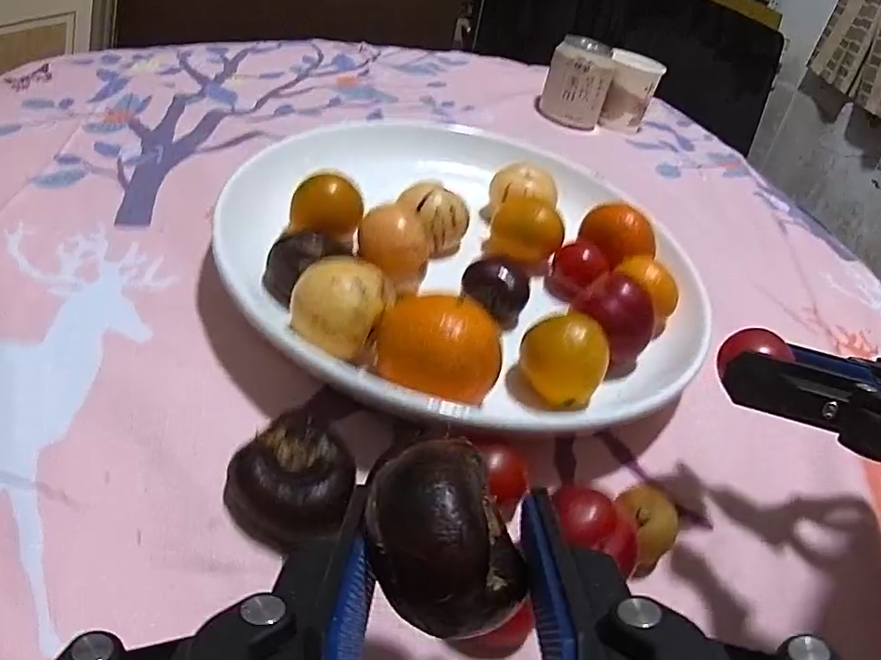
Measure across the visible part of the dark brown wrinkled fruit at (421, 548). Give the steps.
True size ≈ 2.6 cm
Edge pixels: (373, 567), (501, 517)
Size in the image = sqrt((501 - 373)^2 + (567 - 517)^2) = 137 px
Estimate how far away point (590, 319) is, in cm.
23.1
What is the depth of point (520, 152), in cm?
36.9
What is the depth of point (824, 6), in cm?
123.8
